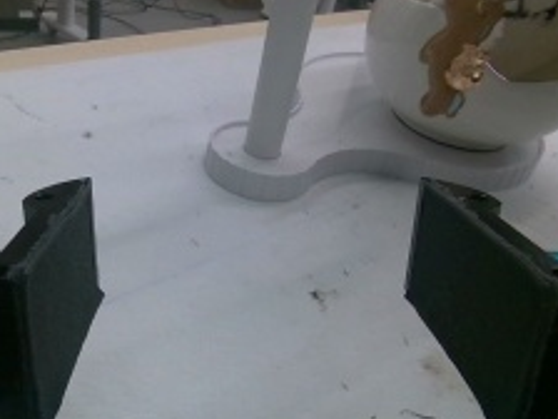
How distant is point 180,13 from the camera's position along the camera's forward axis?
7.867 ft

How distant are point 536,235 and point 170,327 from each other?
21.1 centimetres

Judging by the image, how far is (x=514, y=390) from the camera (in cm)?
8.2

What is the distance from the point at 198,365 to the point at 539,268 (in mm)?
136

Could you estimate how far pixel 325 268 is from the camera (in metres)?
0.25

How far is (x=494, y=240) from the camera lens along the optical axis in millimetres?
88

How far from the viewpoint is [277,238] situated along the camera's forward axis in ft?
0.84

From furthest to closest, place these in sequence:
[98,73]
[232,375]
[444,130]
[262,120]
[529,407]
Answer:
[98,73] → [444,130] → [262,120] → [232,375] → [529,407]

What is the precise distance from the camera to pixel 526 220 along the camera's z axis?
0.32 m

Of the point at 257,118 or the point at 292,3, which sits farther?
the point at 257,118

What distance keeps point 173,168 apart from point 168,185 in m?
0.02

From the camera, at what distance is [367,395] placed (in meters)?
0.20

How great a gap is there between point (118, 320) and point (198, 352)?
32 millimetres

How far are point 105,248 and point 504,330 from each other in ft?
0.58

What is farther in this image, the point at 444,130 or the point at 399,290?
the point at 444,130

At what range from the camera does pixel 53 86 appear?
0.33 metres

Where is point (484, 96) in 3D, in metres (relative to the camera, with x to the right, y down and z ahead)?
(0.106, -0.059, 0.299)

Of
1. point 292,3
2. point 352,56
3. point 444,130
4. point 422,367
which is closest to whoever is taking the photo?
point 422,367

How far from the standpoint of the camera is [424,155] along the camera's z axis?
327 millimetres

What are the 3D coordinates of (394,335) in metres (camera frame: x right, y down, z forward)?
(0.045, 0.051, 0.224)

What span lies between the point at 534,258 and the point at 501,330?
0.47 inches

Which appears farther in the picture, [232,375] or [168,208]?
[168,208]

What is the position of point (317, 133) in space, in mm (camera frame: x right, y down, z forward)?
(21, -44, 323)
